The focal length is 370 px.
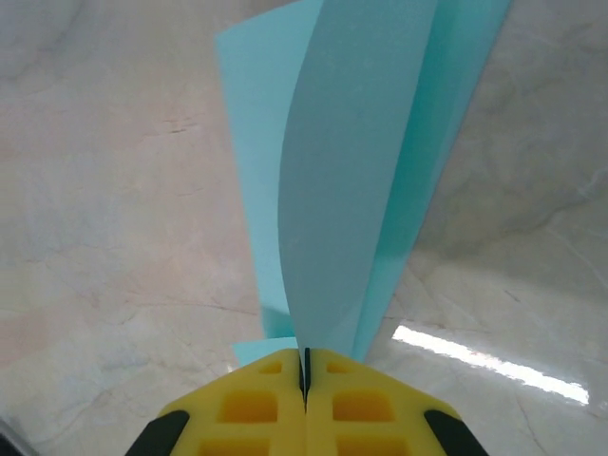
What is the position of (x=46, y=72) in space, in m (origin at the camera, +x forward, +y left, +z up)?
(0.197, 0.135, 0.083)

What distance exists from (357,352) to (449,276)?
0.146 feet

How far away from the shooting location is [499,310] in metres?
0.108

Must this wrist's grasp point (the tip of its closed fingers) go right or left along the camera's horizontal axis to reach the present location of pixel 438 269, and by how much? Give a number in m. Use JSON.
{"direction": "right", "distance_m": 0.041}

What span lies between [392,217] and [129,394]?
21.9cm

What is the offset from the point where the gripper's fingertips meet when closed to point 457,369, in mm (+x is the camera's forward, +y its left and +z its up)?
(27, -49, -10)

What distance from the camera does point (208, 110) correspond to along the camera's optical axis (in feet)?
0.478

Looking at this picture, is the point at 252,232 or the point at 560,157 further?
the point at 252,232

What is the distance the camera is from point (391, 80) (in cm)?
8.8

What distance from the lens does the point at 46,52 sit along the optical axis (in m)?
0.192

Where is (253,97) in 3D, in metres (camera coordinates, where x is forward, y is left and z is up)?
(0.133, 0.017, 0.047)

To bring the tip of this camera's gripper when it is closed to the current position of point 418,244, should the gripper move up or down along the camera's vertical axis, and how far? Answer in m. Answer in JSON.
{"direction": "up", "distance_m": 0.030}

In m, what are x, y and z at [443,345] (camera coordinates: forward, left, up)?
(0.120, -0.046, -0.037)

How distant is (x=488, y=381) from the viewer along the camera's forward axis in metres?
0.115

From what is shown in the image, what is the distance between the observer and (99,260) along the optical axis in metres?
0.218

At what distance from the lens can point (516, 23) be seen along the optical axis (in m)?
0.089

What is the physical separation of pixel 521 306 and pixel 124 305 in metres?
0.199

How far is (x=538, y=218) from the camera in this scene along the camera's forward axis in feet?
0.319

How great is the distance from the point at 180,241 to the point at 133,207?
1.35 inches

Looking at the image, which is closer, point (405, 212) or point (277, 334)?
point (405, 212)

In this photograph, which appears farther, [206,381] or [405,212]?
[206,381]

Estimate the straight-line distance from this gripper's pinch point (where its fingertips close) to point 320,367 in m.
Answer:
0.015

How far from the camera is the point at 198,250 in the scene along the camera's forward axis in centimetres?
17.0

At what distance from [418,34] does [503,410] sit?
0.366 ft

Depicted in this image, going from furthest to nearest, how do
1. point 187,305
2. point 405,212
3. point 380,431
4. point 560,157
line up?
point 187,305 → point 405,212 → point 560,157 → point 380,431

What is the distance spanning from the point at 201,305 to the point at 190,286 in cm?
1.1

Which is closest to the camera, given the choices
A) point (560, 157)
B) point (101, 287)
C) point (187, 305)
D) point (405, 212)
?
point (560, 157)
